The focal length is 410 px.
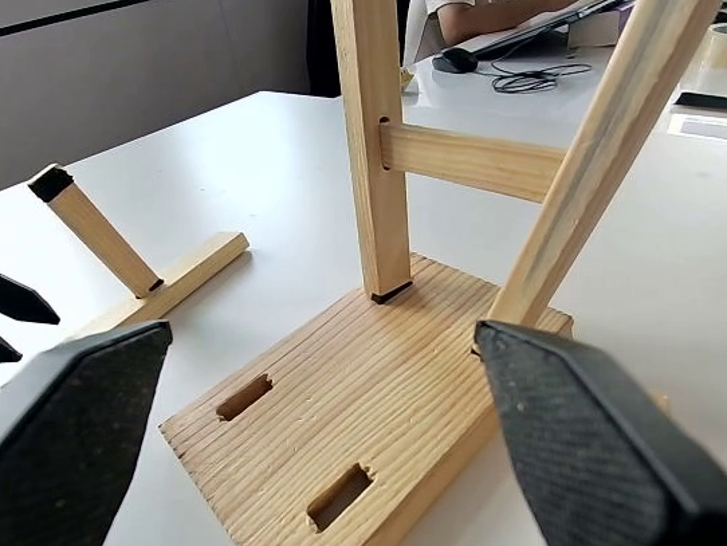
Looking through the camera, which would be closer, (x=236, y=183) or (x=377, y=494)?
(x=377, y=494)

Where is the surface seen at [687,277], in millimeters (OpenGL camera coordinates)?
(236, -4, -314)

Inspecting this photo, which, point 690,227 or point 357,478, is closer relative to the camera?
point 357,478

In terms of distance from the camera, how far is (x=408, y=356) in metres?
0.253

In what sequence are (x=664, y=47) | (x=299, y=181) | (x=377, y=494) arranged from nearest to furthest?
(x=664, y=47) < (x=377, y=494) < (x=299, y=181)

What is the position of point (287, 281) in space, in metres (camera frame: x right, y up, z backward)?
(-0.069, -0.007, -0.368)

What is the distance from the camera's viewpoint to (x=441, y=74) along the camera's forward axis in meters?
0.857

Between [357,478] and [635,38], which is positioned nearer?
[635,38]

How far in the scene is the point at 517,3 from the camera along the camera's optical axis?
3.607ft

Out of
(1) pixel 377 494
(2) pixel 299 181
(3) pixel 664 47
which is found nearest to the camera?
(3) pixel 664 47

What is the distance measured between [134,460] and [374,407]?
0.162m

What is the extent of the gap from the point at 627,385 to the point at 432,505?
0.558 feet

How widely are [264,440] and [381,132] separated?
19.1 centimetres

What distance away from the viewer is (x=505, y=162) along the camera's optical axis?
213 mm

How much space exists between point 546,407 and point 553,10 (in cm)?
130.7

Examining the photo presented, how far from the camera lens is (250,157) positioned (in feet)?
2.033

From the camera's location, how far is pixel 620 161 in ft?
0.490

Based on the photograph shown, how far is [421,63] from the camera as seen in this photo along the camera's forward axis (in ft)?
3.137

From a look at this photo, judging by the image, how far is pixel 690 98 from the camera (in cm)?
57.2

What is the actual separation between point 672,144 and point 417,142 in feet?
1.282

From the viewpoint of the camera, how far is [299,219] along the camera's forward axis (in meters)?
0.456

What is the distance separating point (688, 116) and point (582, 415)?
625 millimetres

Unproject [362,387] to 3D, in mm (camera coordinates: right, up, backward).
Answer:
(0, -68, -237)
